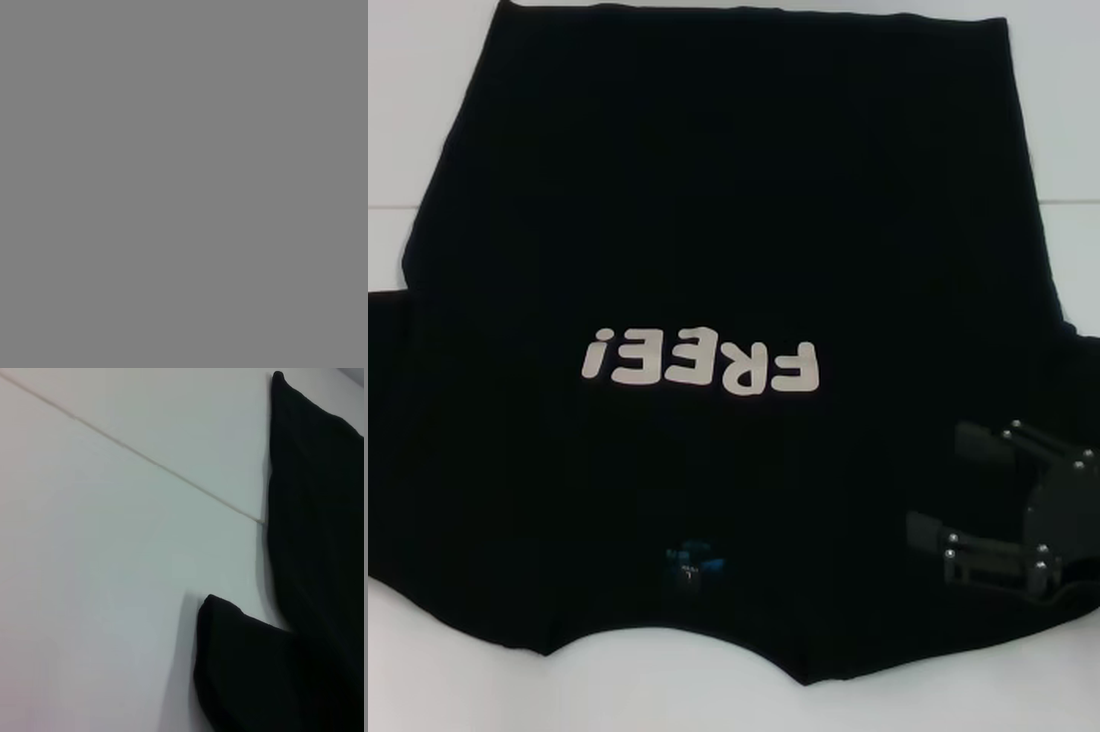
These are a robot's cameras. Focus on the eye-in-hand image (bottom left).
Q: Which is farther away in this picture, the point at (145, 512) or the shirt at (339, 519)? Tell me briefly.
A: It would be the shirt at (339, 519).
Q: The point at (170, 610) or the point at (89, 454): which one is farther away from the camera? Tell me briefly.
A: Looks like the point at (89, 454).
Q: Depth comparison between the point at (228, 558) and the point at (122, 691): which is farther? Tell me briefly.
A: The point at (228, 558) is the more distant one.
